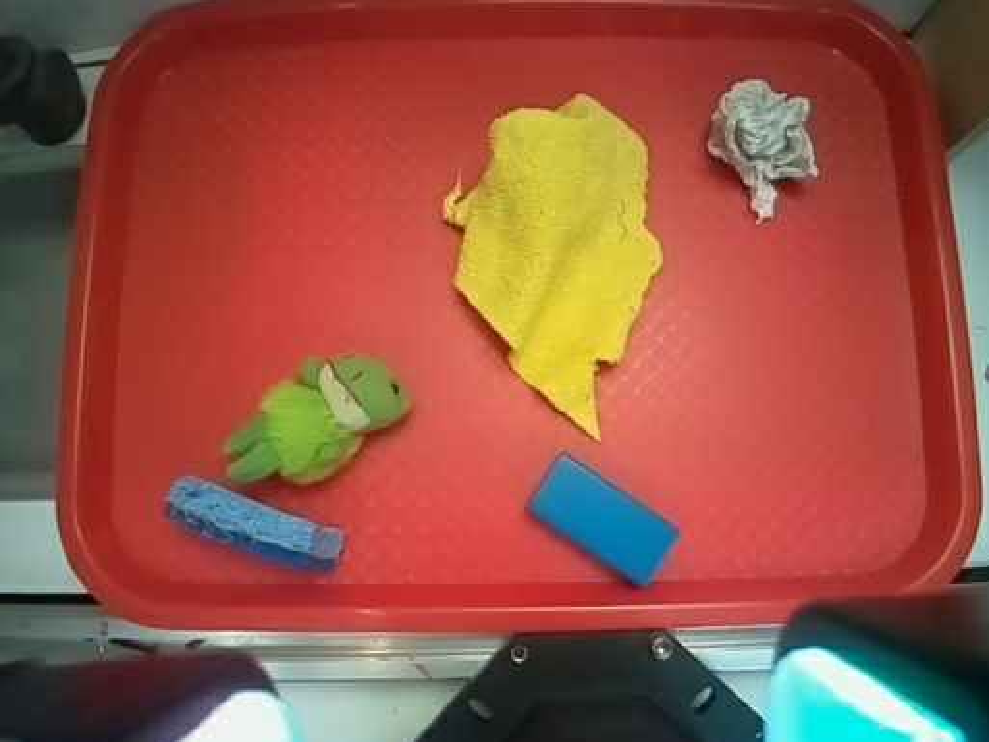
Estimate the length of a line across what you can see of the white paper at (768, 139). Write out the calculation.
Real size ≈ 5.4 cm
Opposite edges: (731, 87), (797, 180)
Size in pixels = √((797 - 731)² + (180 - 87)²) = 114 px
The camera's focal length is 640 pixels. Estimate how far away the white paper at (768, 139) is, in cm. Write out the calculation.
Distance from the camera = focal length × real size / size in pixels = 640 × 5.4 / 114 = 30.3 cm
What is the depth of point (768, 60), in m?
0.315
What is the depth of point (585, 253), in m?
0.290
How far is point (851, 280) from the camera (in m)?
0.304
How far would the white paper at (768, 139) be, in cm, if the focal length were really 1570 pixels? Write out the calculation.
Distance from the camera = focal length × real size / size in pixels = 1570 × 5.4 / 114 = 74.4 cm
